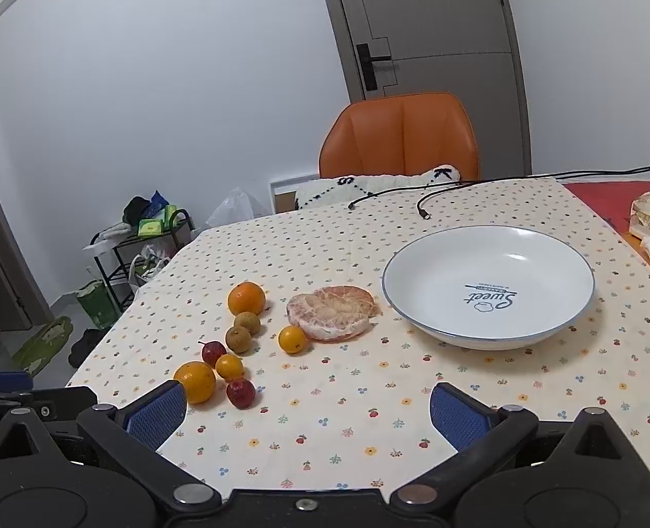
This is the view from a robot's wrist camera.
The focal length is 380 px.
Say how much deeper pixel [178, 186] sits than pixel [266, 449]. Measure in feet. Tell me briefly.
Pixel [178, 186] sits 5.8 ft further back.
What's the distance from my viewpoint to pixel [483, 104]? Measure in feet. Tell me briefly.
It's 5.5 ft away.
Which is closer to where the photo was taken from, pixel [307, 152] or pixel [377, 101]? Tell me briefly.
Pixel [377, 101] sits closer.
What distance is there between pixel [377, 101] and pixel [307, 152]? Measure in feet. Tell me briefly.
2.7 ft or so.
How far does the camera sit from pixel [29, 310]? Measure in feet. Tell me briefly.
Approximately 7.4 ft.
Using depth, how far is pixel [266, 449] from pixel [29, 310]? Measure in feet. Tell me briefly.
It's about 9.8 ft.
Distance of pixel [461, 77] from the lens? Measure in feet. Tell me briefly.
The depth is 5.3 ft.
